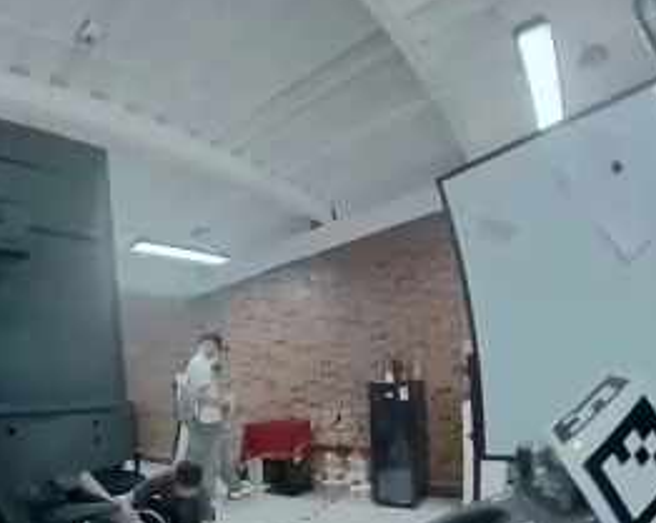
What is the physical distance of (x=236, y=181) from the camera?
9.843 feet

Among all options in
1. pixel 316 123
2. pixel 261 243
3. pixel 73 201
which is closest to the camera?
pixel 73 201

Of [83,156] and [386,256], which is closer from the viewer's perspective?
[83,156]

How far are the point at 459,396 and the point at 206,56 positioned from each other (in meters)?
3.044

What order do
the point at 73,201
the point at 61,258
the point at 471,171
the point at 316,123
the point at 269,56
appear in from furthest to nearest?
the point at 316,123
the point at 269,56
the point at 471,171
the point at 73,201
the point at 61,258

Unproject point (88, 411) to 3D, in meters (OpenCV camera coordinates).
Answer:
(-0.365, 0.230, 0.482)

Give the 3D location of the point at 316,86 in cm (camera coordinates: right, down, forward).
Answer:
(-1.3, -110.0, 253.2)

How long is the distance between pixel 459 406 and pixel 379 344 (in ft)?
2.875

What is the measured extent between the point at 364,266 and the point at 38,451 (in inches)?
142.94

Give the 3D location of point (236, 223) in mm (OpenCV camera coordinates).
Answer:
(-885, -400, 3900)

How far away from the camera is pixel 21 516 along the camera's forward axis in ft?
2.284

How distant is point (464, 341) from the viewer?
3388mm

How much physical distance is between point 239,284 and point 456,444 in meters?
2.773

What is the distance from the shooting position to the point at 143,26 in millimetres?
1727

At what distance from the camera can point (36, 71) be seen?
1.654 m

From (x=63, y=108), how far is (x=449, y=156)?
116.74 inches

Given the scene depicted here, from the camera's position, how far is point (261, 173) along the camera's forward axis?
10.559 feet

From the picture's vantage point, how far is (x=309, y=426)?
3595 millimetres

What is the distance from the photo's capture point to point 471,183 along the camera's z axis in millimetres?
1314

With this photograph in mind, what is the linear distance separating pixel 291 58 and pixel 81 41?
114.0 cm

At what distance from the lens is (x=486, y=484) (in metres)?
2.618

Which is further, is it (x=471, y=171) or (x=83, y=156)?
(x=471, y=171)

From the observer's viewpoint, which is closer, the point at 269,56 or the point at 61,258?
the point at 61,258
